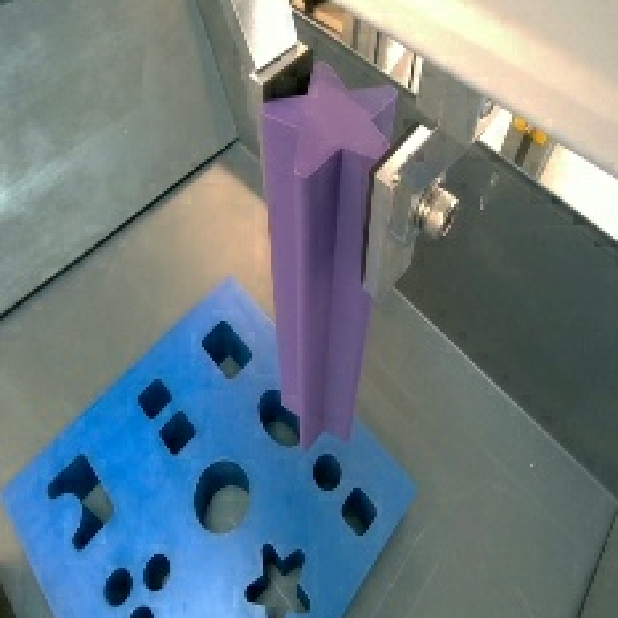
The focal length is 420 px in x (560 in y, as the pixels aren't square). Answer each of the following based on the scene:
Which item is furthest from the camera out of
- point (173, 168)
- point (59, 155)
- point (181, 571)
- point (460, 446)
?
point (173, 168)

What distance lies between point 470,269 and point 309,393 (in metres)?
0.256

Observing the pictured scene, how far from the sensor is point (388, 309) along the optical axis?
463 mm

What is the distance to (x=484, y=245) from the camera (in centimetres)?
35.9

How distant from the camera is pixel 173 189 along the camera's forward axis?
53.1 centimetres

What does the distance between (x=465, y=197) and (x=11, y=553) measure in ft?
1.437

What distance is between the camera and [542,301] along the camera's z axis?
0.343m

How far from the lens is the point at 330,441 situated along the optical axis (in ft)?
1.104

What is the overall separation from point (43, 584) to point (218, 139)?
424mm

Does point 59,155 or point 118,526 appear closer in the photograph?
point 118,526

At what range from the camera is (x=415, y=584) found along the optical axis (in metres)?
0.340

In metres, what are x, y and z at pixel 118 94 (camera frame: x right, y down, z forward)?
(-0.219, -0.185, 0.471)

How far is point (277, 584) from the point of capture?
323mm

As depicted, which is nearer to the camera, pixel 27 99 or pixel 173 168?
pixel 27 99

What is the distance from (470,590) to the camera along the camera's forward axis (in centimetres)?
34.0

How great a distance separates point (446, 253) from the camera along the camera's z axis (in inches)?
15.53

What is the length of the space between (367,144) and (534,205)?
244 mm

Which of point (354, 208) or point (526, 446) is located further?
point (526, 446)

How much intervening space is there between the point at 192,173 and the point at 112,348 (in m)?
0.210

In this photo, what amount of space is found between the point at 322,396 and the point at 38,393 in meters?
0.341

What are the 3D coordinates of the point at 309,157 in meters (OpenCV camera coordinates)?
(0.000, -0.032, 0.117)

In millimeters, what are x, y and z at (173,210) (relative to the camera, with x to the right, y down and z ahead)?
(-168, -92, 514)

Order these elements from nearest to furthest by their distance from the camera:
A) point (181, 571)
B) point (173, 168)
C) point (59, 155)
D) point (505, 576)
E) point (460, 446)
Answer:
point (181, 571)
point (505, 576)
point (460, 446)
point (59, 155)
point (173, 168)
